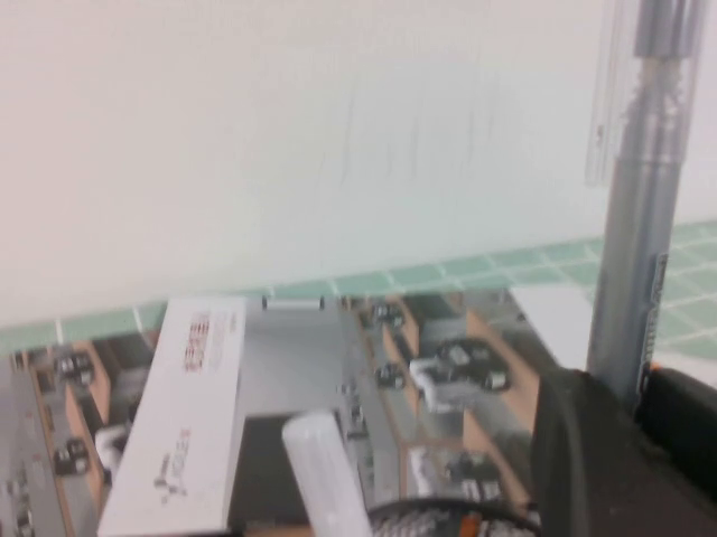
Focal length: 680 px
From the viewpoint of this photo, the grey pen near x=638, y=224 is 9.5 cm away.
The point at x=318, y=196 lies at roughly 48.0 cm from the camera.
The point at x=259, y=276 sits 49.5 cm from the camera.
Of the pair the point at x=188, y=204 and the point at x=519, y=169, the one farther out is the point at x=519, y=169.
